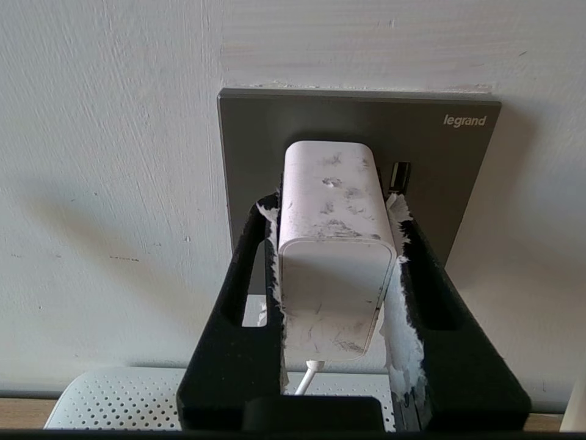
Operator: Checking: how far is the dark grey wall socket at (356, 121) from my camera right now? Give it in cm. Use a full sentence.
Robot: The depth of the dark grey wall socket at (356, 121) is 13.4 cm.
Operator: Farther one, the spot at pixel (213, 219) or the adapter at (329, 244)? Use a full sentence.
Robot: When the spot at pixel (213, 219) and the adapter at (329, 244) are compared by camera distance, the farther is the spot at pixel (213, 219).
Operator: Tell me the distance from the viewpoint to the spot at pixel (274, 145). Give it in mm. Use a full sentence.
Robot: From where the picture was taken, the spot at pixel (274, 145) is about 140 mm away.
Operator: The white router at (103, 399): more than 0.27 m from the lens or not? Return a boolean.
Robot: False
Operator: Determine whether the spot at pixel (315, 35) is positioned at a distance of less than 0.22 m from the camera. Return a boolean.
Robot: True
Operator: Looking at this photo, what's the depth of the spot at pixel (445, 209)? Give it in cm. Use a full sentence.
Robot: The spot at pixel (445, 209) appears at a camera distance of 15.4 cm.
